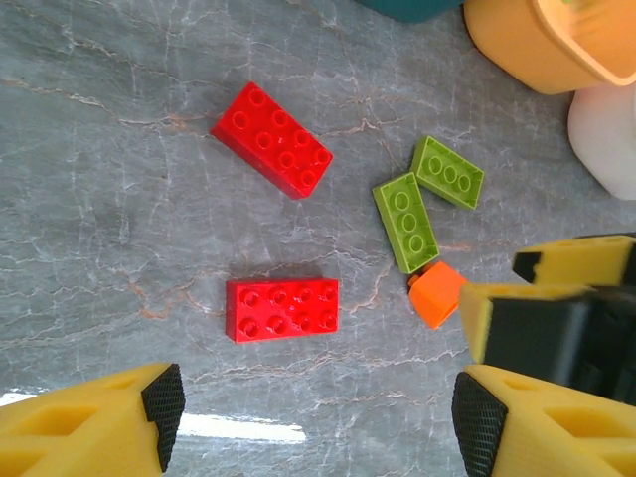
Discarding the one that sits higher in the picture, which of the green lego @ 398,198 or the orange lego @ 433,293 is kept?
The orange lego.

Which side of centre would the orange lego @ 433,293 appear on in a copy of this photo wrongly mirrored left-to-right twice, left or right?
Right.

